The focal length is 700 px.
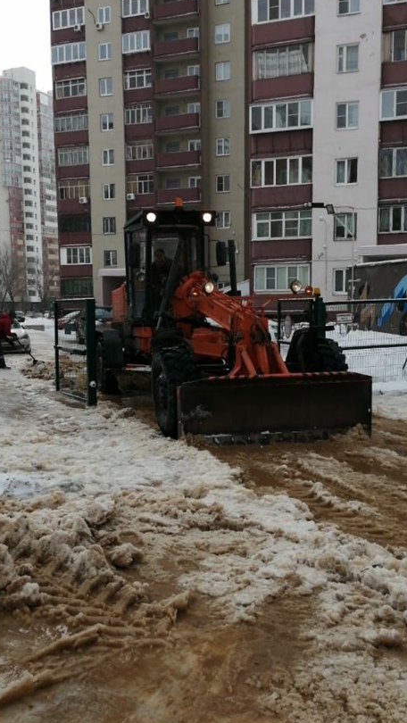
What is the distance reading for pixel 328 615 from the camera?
361 cm

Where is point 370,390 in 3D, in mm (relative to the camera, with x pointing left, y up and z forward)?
(-1965, -343, 8192)

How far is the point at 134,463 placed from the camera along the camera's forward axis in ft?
22.4

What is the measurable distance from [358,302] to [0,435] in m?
7.33

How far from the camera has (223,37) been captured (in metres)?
48.4

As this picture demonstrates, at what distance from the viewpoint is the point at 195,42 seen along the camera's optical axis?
156 ft

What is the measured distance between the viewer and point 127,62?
49.6 meters

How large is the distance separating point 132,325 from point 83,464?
449cm

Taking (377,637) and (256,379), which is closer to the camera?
(377,637)

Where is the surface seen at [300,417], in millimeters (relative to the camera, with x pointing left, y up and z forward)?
(-1134, -656, 8157)

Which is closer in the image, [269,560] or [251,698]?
[251,698]

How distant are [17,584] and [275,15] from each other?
38.1 meters

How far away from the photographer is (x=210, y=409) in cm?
793

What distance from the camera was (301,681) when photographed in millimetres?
3031

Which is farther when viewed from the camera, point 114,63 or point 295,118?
point 114,63

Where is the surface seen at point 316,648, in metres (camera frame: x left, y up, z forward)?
(-0.55, -1.39, 3.32)

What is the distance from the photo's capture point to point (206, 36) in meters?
48.5

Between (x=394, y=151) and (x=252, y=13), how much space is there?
1045 cm

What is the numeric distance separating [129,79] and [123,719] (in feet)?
169

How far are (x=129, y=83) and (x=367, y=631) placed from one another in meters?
51.0

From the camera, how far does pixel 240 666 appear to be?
319 cm

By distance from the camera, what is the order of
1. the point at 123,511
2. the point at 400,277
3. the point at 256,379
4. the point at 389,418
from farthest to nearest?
the point at 400,277 > the point at 389,418 > the point at 256,379 > the point at 123,511

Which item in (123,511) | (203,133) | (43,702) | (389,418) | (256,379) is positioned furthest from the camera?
(203,133)
